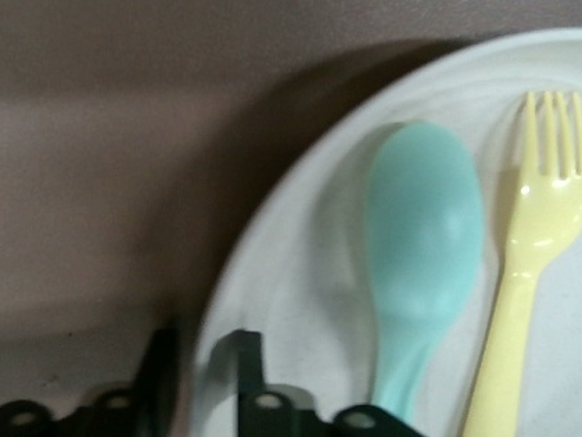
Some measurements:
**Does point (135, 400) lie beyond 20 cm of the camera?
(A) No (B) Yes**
(A) No

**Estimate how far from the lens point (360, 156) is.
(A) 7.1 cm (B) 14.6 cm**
(B) 14.6 cm

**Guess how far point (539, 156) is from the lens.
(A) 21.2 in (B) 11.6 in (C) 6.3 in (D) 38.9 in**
(C) 6.3 in

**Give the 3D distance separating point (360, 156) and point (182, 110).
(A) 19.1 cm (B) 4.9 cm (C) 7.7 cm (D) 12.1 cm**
(B) 4.9 cm

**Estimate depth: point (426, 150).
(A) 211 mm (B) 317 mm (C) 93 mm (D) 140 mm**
(D) 140 mm

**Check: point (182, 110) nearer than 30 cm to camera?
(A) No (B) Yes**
(B) Yes

